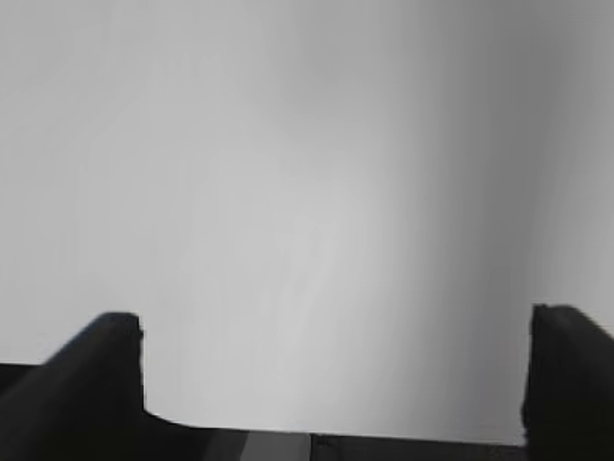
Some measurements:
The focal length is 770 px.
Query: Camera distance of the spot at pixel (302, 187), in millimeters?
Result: 323
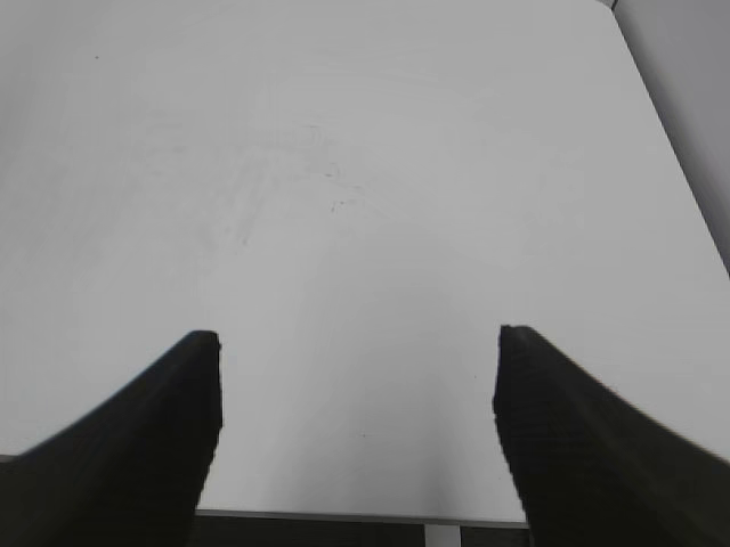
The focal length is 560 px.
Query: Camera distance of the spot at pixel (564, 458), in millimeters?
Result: 89
